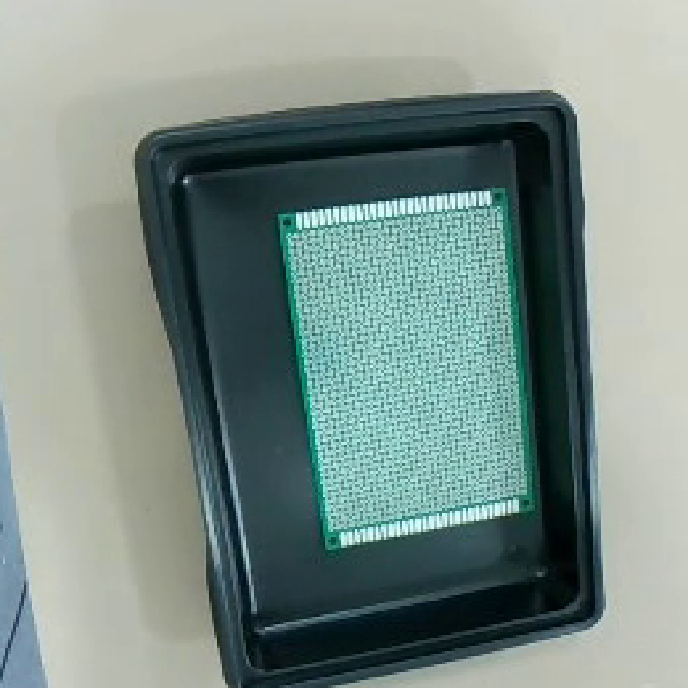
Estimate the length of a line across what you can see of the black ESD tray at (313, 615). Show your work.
True span ≈ 13.1 cm
Edge pixels: (187, 417), (586, 363)
Span in the image = √((586 - 187)² + (417 - 363)²) = 403 px
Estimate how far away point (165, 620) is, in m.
0.335
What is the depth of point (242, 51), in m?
0.290
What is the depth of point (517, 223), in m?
0.324
